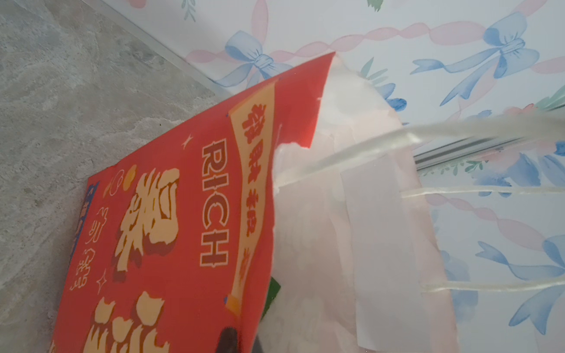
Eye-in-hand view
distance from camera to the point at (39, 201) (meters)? 0.24 meters
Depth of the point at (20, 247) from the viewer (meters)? 0.22 meters
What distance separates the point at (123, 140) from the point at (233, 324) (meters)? 0.31 meters
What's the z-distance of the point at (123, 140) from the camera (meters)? 0.32 meters
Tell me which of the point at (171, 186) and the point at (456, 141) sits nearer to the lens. the point at (171, 186)
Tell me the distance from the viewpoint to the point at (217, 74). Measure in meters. 0.51 meters
